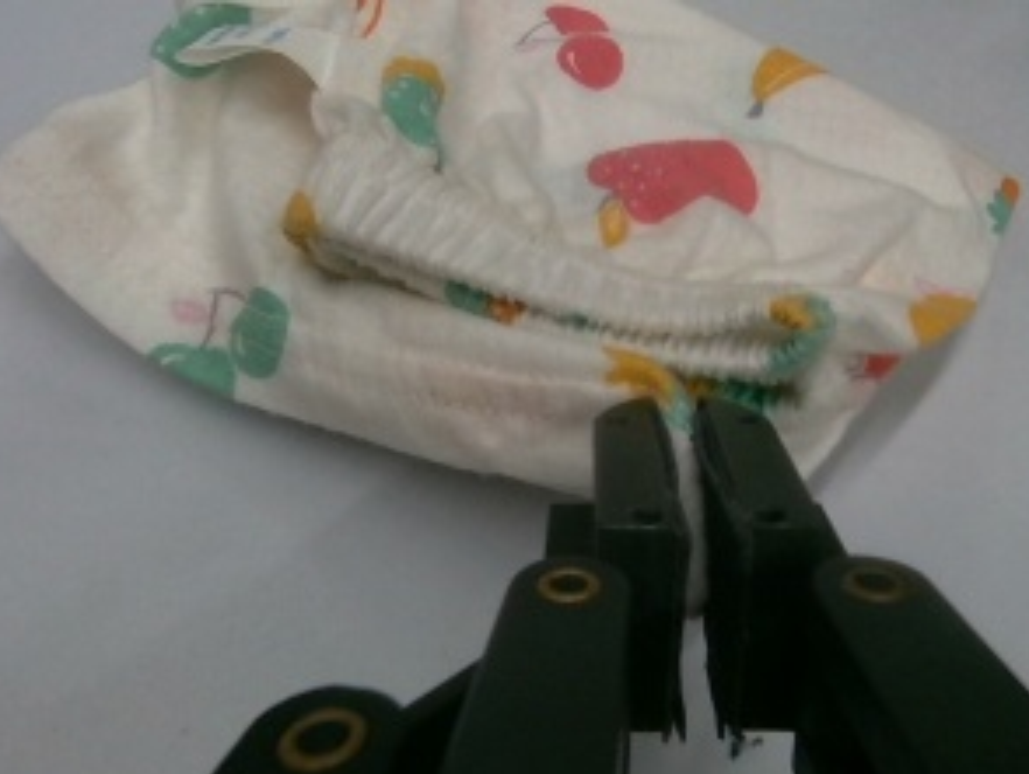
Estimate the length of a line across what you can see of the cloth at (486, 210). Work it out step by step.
Physical span ≈ 14.8 cm
Opposite edges: (100, 98), (933, 341)
Apparent span = √((933 − 100)² + (341 − 98)²) = 868 px
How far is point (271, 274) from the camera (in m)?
0.117
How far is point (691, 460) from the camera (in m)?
0.097
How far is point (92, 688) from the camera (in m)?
0.112
